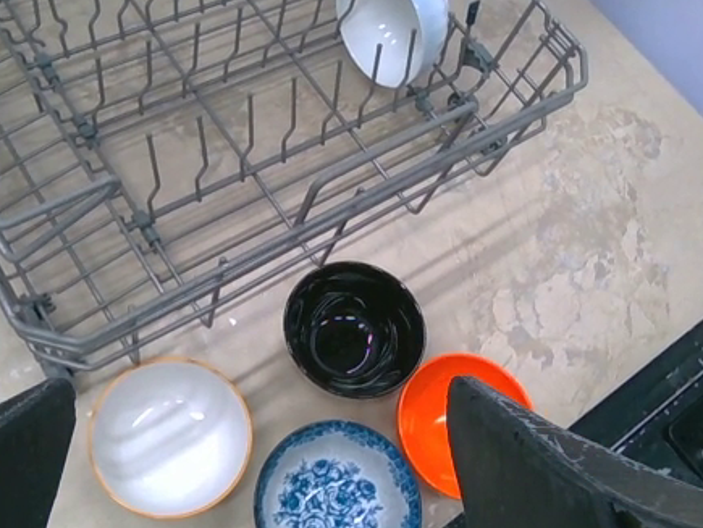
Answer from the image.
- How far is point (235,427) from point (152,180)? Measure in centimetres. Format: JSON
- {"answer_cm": 24.5}
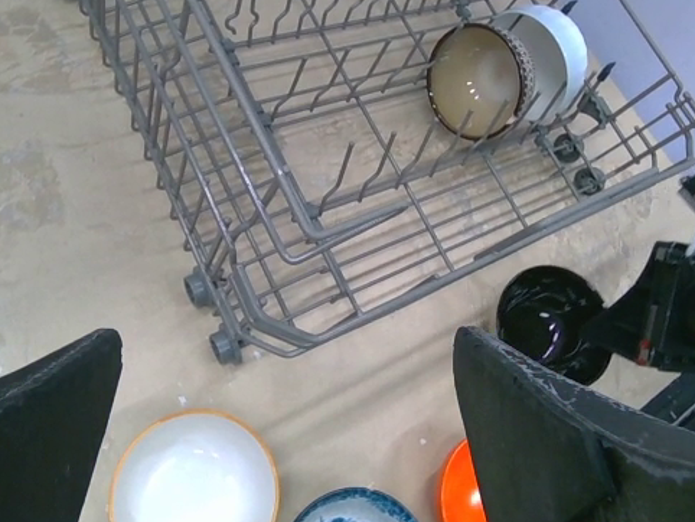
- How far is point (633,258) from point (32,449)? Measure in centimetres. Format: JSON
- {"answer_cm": 70.1}
